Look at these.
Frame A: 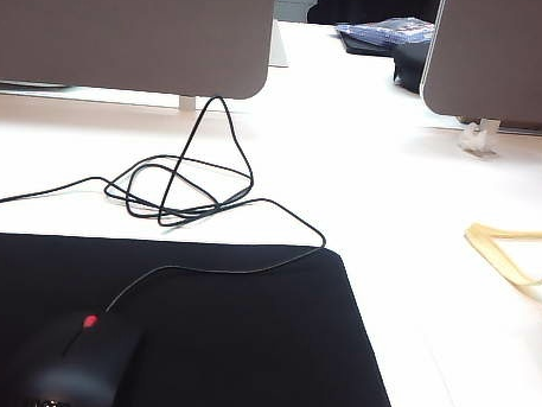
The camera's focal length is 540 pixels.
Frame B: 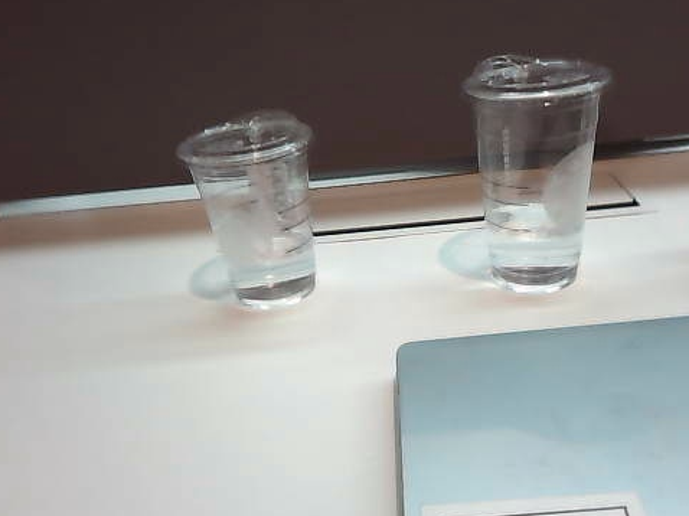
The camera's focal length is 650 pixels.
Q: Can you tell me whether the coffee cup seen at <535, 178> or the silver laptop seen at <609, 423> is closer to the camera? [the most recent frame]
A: Of the two, the coffee cup seen at <535, 178> and the silver laptop seen at <609, 423>, the one nearest the camera is the silver laptop.
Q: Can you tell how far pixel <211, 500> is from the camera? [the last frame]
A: Pixel <211, 500> lies at roughly 323 millimetres from the camera.
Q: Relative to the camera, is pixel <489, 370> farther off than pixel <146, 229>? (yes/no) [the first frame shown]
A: No.
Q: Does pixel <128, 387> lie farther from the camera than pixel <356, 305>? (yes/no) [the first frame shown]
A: No.
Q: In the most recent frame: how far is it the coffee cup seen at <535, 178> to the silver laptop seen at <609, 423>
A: The actual distance between the coffee cup seen at <535, 178> and the silver laptop seen at <609, 423> is close to 180 millimetres.
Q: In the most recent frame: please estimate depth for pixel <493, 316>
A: Pixel <493, 316> has a depth from the camera of 445 millimetres.
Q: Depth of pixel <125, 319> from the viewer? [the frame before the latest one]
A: The camera is separated from pixel <125, 319> by 308 millimetres.
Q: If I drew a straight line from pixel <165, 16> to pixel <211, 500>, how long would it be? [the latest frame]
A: The 3D distance between pixel <165, 16> and pixel <211, 500> comes to 498 millimetres.
